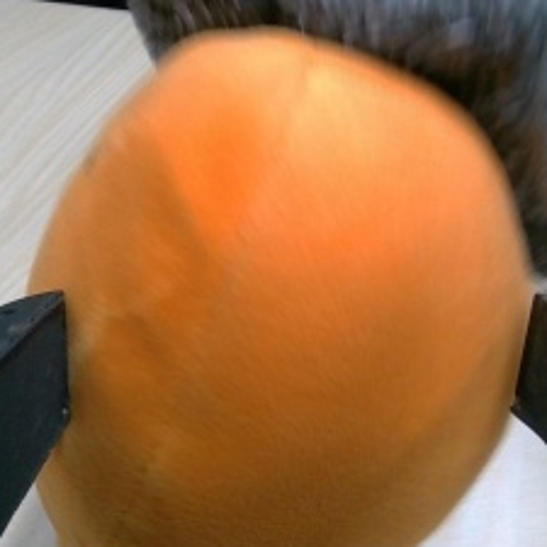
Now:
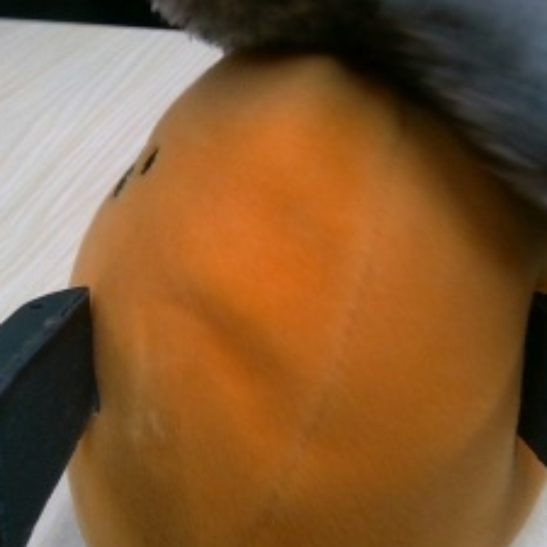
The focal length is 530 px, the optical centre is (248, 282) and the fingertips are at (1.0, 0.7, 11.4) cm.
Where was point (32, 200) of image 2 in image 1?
[14, 175]
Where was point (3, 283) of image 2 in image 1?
out of view
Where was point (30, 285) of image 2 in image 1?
[15, 257]
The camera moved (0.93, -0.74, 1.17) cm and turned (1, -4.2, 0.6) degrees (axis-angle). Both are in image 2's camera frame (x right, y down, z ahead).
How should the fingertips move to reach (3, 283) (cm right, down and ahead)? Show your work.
Same point in image 1: out of view, so can't triangulate
Depth ≈ 24.0 cm
Right of the camera = (x - centre x) × depth / focal length = (3 - 248) × 24.0 / 530 = -11.1 cm
Down from the camera = (y - centre y) × depth / focal length = (283 - 282) × 24.0 / 530 = 0.0 cm
Offset = (right, down, depth) - fingertips = (-11.1, 0.0, 24.0) - (1.0, 0.7, 11.4) = (-12.1, -0.7, 12.6) cm
Between the fingers? no
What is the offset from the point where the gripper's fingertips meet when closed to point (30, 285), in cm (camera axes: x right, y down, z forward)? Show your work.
Same point in image 1: (15, 257)
Lens distortion: small
With the camera's turn undone = (15, 257) rotated by (-1, 4.2, -0.6) degrees = (60, 269)
Shift in x = 60 - 30 = 30 px
Pixels from centre = 60 - 248 = -188 px
Depth = (focal length × move right - pixels from centre × move ahead) / shift = (530 × 0.93 - (-188) × 1.17) / 30 = (492.9 - (-219.96)) / 30 = 712.86 / 30 = 23.8 cm
Right of the camera = (x - centre x) × depth / focal length = (30 - 248) × 23.8 / 530 = -9.8 cm
Down from the camera = (y - centre y) × depth / focal length = (285 - 282) × 23.8 / 530 = 0.1 cm
Offset = (right, down, depth) - fingertips = (-9.8, 0.1, 23.8) - (1.0, 0.7, 11.4) = (-10.8, -0.6, 12.4) cm
Between the fingers? no
